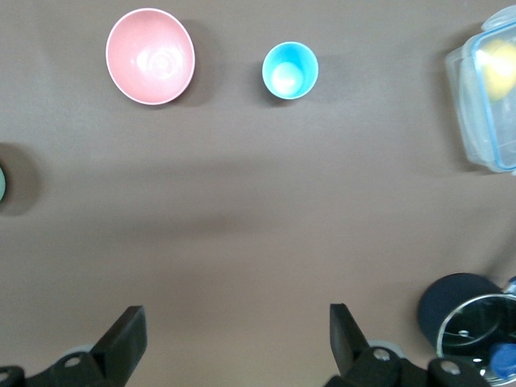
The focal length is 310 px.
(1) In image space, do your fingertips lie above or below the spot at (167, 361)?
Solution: Above.
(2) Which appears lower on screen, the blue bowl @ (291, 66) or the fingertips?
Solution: The fingertips.
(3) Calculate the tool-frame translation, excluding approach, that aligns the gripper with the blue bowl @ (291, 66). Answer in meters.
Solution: 0.065 m to the right / 0.226 m up.
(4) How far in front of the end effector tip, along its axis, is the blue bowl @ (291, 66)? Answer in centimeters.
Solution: 36.6 cm.
